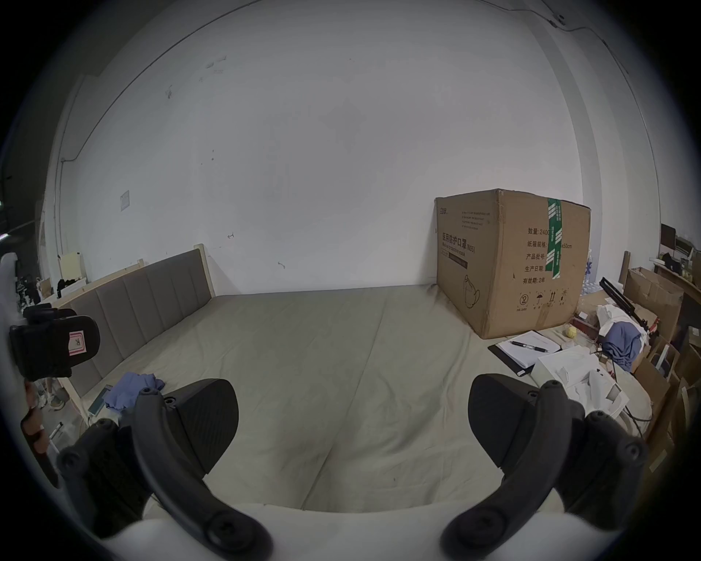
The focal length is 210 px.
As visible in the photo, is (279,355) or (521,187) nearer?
(279,355)

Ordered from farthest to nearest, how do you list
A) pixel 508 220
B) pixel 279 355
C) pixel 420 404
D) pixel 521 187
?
1. pixel 521 187
2. pixel 279 355
3. pixel 508 220
4. pixel 420 404

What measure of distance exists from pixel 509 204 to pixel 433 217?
61.0 cm

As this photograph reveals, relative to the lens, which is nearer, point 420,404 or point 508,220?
point 420,404

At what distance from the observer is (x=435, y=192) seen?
1012mm

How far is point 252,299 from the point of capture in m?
1.149

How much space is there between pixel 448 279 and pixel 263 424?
3.168 feet

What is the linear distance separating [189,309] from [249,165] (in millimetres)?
943

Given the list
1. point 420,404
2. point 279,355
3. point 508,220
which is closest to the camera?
point 420,404

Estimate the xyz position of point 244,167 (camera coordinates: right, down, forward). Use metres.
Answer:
(-0.639, -0.682, 1.030)

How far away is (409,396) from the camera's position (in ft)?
1.436

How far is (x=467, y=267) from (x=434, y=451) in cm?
66.1

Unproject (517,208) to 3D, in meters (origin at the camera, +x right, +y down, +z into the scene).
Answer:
(0.498, -0.214, 0.461)

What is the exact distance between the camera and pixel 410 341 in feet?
2.146

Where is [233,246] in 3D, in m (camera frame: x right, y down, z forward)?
(-0.746, -0.222, 1.191)

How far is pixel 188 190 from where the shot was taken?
42.57 inches

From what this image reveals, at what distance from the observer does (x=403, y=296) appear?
1.020m

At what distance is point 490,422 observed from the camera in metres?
0.062

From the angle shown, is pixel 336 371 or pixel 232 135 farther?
pixel 232 135

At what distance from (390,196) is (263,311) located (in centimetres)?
89.0

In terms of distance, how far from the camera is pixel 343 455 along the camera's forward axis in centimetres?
30.4

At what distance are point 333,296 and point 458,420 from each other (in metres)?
0.845

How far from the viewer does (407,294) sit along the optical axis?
1036mm
